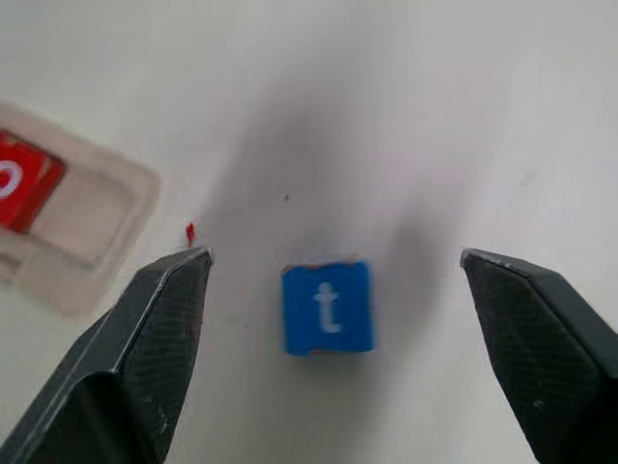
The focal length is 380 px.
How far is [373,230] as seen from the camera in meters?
0.147

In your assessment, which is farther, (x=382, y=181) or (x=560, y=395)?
(x=382, y=181)

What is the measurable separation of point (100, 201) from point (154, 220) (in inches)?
0.95

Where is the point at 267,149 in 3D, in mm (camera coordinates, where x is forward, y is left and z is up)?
(160, 15, 34)

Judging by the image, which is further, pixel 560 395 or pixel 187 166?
pixel 187 166

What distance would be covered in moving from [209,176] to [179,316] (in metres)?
0.092

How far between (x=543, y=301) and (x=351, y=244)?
8.1 centimetres

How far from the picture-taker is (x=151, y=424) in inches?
2.49

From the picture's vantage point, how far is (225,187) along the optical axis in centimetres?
15.7

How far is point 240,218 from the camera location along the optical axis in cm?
15.2

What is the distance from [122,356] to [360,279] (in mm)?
85

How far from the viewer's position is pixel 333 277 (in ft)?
0.426

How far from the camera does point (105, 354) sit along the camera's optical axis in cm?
5.8

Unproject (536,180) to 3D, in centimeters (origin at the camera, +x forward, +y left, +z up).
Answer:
(15.1, -9.3, 2.0)

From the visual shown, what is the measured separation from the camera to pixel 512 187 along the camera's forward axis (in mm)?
150

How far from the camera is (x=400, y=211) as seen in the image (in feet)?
0.489

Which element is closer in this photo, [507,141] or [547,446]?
[547,446]

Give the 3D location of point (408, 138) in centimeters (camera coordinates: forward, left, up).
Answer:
(15.8, -4.4, 3.8)

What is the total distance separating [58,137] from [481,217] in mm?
178

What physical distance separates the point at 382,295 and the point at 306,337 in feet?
0.106

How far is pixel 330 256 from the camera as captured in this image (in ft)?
0.472
